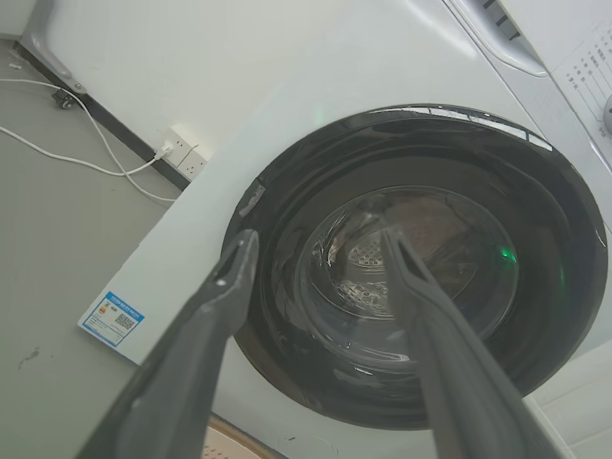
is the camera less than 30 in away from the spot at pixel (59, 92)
No.
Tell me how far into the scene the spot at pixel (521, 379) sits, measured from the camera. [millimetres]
Somewhere near 432 mm.
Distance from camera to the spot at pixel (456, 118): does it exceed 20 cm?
Yes.
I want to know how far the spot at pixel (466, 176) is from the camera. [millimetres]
356 mm, roughly.
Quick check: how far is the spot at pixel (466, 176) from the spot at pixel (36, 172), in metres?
The distance is about 0.942 m.
